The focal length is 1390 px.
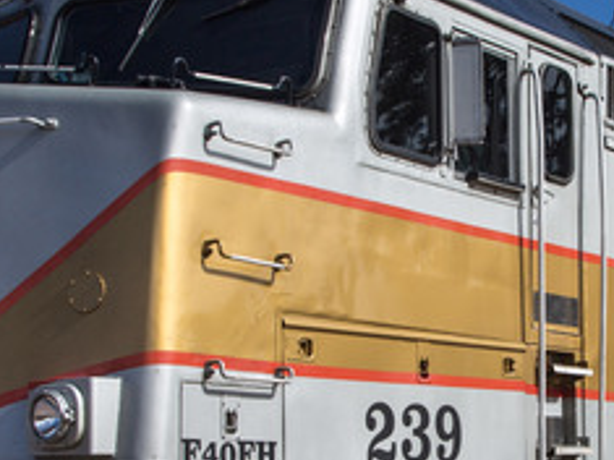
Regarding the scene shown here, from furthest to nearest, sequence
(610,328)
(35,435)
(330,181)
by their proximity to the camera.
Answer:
(610,328) → (330,181) → (35,435)

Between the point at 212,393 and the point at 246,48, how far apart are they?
1622 mm

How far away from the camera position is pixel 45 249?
519cm

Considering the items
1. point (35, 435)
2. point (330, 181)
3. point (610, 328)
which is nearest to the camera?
point (35, 435)

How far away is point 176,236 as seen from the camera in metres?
5.03

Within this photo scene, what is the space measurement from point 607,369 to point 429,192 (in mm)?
1706

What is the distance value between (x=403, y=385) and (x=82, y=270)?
153cm

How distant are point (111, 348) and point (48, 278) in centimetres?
40

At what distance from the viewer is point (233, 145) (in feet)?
17.4

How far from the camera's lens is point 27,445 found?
491 centimetres

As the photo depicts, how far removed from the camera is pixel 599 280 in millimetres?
7268

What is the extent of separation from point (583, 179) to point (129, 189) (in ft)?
10.00

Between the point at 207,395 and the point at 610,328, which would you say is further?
the point at 610,328

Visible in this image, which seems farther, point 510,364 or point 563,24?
point 563,24

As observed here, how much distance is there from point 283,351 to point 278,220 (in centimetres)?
51

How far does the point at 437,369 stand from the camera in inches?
240

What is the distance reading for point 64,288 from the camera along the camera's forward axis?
5121mm

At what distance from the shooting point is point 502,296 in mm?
6573

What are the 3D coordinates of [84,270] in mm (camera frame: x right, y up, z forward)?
(-786, -151, 5099)

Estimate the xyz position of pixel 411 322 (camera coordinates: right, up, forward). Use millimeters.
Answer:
(454, -401, 5997)

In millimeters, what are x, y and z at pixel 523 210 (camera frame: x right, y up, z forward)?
(1067, 99, 6791)

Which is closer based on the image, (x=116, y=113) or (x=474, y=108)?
(x=116, y=113)

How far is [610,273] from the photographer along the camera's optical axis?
741cm
